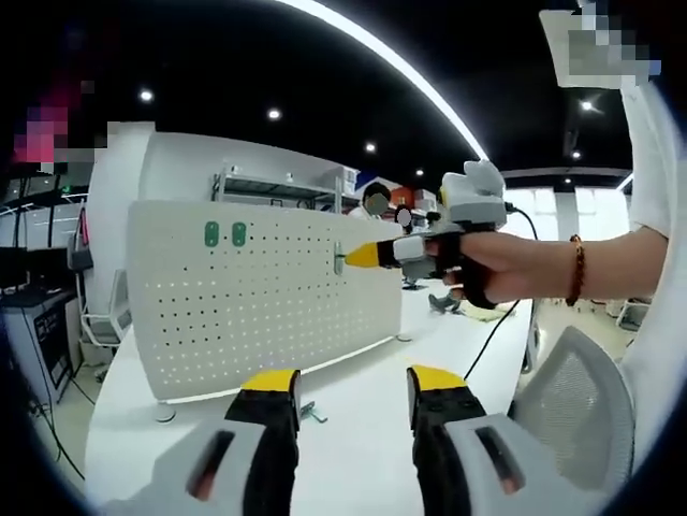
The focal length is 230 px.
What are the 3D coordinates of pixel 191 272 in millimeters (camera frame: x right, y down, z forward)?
(-269, 16, 318)

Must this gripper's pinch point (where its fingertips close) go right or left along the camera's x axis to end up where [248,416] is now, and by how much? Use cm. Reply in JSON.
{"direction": "left", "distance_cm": 3.4}

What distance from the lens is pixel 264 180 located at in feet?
7.310

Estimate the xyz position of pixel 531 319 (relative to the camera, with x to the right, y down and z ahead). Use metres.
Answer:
(0.818, 0.255, 0.751)

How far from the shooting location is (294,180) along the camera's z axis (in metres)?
3.170

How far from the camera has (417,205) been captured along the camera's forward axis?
505.3cm

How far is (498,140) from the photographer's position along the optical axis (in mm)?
2933

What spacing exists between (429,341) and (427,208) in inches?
187.35

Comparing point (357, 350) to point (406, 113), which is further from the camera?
point (406, 113)

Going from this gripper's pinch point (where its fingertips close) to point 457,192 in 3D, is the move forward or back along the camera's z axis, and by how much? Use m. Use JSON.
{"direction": "forward", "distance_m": 0.079}

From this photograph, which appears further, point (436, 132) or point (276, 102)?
point (436, 132)

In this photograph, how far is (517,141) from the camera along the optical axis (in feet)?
9.123

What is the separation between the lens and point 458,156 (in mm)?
3920

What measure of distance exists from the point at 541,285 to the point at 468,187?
12.1cm

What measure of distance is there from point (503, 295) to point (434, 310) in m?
0.895

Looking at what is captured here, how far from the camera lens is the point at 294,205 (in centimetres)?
315.9

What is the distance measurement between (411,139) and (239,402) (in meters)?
4.179

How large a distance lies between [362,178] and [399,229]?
3.802 m

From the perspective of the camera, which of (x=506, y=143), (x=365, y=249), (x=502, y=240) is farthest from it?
(x=506, y=143)

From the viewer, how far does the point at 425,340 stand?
0.671 metres

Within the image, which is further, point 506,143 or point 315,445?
point 506,143

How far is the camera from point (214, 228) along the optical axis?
34.3cm

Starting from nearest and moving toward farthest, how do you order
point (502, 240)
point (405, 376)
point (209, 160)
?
point (502, 240), point (405, 376), point (209, 160)

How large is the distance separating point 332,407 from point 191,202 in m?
0.440

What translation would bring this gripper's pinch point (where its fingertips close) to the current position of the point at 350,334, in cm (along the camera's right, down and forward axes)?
(0.5, 13.8, 45.0)

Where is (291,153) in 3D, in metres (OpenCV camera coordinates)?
(-0.890, -1.677, 3.110)

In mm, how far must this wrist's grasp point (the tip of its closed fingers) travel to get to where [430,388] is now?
56
